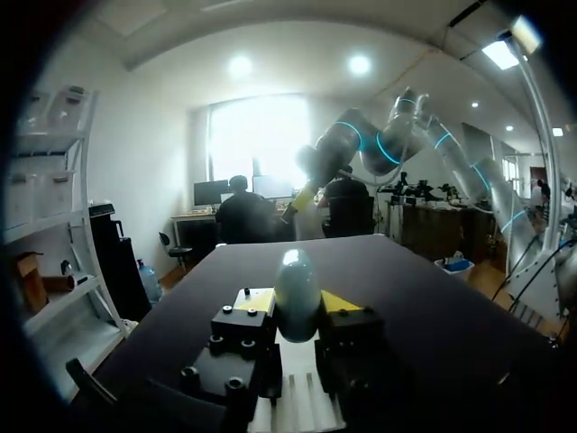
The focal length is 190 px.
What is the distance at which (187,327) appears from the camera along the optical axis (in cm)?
24.3

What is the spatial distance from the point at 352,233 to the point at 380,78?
85.81 inches

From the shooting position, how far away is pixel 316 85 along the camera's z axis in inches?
87.99

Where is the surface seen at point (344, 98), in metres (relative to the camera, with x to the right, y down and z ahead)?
(0.765, -1.949, 2.514)

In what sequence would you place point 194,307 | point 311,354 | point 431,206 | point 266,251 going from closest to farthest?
1. point 311,354
2. point 194,307
3. point 266,251
4. point 431,206

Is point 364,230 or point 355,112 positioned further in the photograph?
point 364,230

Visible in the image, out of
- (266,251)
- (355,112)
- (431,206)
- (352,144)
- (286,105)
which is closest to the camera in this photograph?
(352,144)

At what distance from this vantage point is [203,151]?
2.633m

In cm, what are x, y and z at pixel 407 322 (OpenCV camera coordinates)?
(17.5, 16.0, 23.0)

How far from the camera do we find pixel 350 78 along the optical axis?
6.579 ft

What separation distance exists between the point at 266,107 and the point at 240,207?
182.6 centimetres

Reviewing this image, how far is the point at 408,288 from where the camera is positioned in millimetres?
327

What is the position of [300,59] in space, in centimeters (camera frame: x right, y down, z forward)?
(4.3, -189.3, 164.0)

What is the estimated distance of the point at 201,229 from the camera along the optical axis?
2415 millimetres

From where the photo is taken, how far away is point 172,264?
2.129m

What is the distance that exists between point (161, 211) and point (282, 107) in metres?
2.283

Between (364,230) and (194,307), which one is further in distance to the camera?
(364,230)

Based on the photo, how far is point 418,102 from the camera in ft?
1.353

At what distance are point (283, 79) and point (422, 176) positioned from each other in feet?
8.130

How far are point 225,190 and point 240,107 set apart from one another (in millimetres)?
1381

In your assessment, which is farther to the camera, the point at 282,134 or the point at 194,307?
the point at 282,134

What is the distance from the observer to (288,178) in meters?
2.501

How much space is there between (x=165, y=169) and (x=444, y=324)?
9.242 ft
